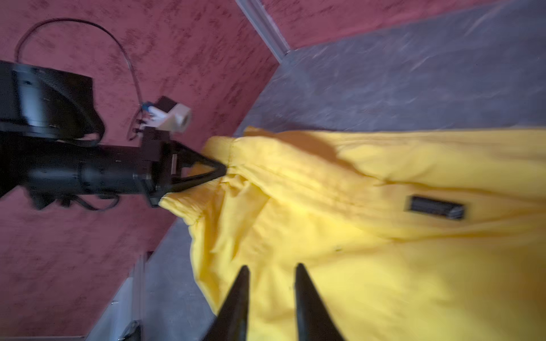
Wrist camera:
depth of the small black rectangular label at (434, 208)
0.166 meters
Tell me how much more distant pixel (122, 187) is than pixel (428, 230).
0.059 meters
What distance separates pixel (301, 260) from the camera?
0.220 meters
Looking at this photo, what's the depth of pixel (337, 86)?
0.357 meters
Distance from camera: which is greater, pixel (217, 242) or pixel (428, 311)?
Pixel (217, 242)
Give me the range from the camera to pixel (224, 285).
0.261 meters
